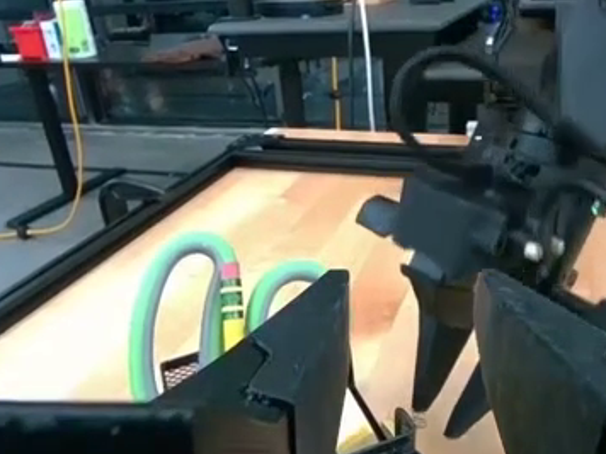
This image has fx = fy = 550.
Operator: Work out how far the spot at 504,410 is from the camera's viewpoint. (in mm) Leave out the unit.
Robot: 87
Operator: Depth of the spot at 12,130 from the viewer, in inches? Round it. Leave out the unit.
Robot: 174
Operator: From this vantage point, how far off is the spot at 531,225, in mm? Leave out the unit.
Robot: 210
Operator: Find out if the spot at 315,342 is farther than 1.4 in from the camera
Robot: Yep
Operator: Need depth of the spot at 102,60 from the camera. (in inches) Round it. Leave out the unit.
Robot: 89
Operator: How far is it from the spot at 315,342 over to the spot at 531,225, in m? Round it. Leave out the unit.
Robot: 0.16
